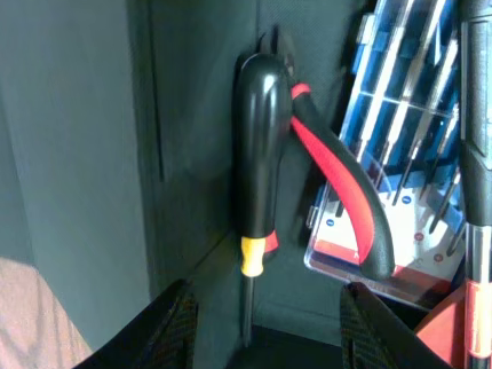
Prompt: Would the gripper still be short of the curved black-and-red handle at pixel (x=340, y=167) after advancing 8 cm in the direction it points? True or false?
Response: false

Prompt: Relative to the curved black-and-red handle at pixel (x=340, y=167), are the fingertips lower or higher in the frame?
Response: lower

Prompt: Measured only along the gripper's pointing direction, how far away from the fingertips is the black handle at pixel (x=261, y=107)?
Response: approx. 6.8 cm

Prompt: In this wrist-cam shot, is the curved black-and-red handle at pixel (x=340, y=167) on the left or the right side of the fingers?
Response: right

